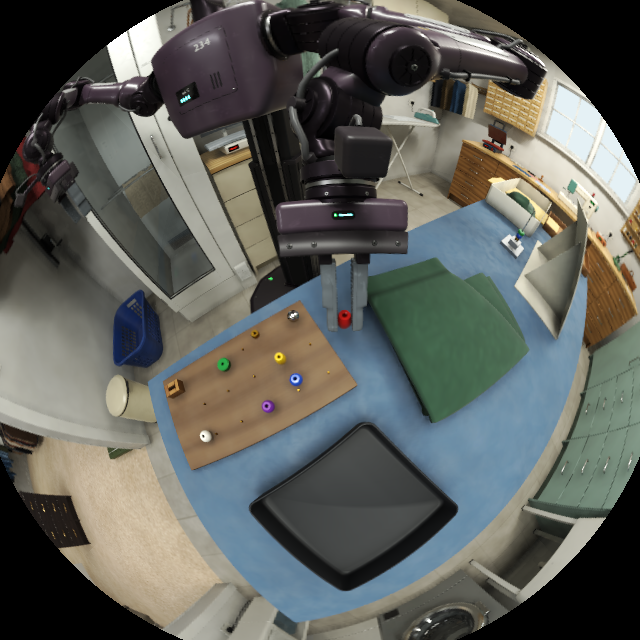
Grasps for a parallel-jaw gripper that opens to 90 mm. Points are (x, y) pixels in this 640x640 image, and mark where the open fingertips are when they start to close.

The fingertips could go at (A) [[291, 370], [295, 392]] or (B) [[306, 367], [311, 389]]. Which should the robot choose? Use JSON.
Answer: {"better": "A", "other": "misses"}

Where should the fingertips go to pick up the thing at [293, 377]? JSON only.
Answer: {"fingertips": [[287, 389], [306, 371]]}

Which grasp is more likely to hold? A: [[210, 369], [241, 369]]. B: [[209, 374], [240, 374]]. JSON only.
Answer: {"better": "A", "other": "slips"}

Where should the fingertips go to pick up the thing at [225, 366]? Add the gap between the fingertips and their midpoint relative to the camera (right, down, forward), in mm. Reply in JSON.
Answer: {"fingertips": [[219, 377], [231, 354]], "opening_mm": 45, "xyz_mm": [-159, 77, 324]}

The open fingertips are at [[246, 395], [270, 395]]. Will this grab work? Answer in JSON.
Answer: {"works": false, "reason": "slips"}

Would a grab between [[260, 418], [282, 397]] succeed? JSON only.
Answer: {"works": true}

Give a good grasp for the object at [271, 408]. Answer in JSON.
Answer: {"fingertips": [[258, 407], [282, 406]]}

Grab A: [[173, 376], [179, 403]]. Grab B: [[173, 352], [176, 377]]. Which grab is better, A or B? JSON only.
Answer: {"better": "A", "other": "misses"}

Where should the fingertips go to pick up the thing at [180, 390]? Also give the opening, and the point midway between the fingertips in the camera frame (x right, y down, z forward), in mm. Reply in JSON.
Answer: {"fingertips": [[173, 378], [179, 400]], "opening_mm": 45, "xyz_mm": [-261, 126, 305]}

